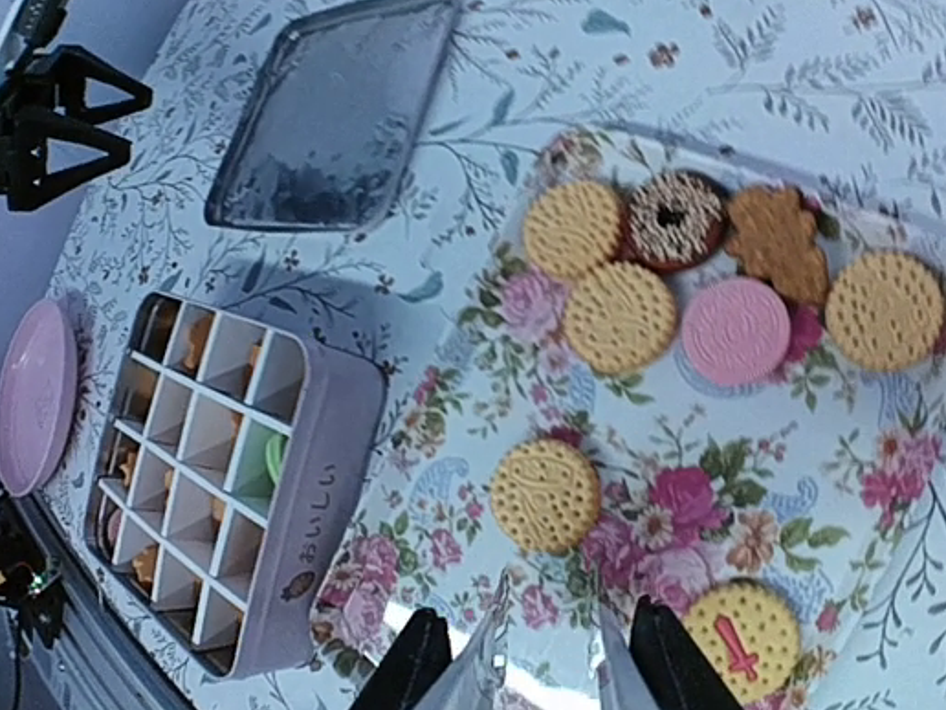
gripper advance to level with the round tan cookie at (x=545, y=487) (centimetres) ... 13
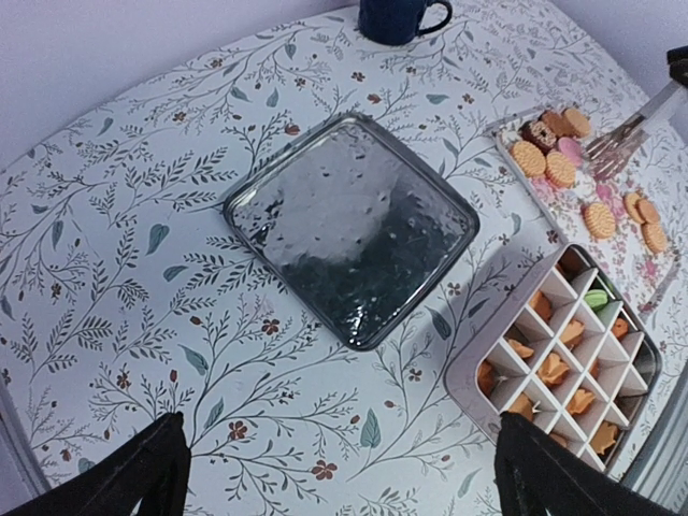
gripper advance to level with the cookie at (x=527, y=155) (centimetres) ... 33
